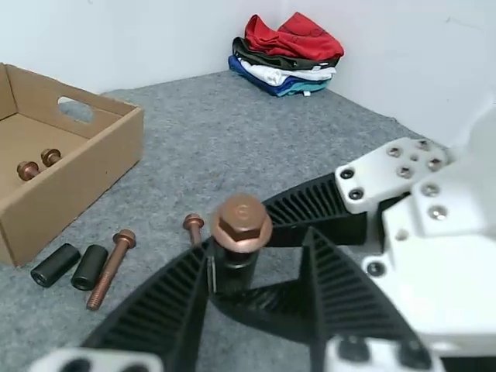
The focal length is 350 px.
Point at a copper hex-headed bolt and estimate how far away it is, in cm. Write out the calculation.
Location: (242, 222)
Endpoints: (222, 246), (263, 204)
Size in pixels = sqrt((263 - 222)^2 + (246 - 204)^2) = 59 px
True size ≈ 2.1 cm
Depth = focal length * true size / size in pixels = 350 * 2.1 / 59 = 12.5 cm
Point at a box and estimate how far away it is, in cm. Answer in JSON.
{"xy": [101, 149], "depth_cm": 33.7}
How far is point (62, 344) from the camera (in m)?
0.248
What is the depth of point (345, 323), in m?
0.082
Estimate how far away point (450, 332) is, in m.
0.099
